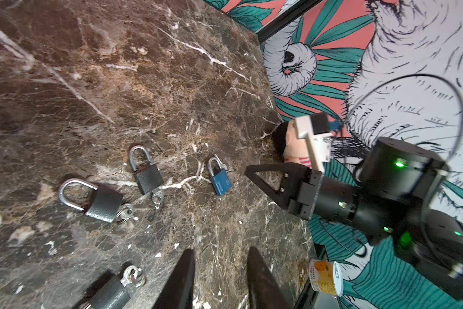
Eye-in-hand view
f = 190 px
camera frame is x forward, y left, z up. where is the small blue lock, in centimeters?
(34.4, -0.5, -5.5)

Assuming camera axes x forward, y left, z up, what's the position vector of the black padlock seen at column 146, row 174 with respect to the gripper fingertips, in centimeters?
(15.7, 9.2, 1.8)

